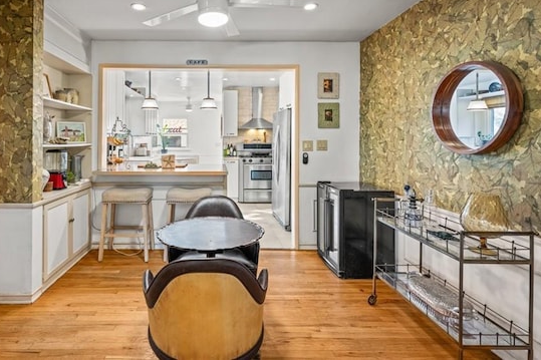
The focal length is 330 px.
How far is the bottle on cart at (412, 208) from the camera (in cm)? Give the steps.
Endpoints: (409, 184), (411, 227)
True size ≈ 32.2 cm
Size in the image = √((411 - 409)² + (227 - 184)²) = 43 px
Depth = focal length × true size / size in the image = 330 × 32.2 / 43 = 247.1 cm
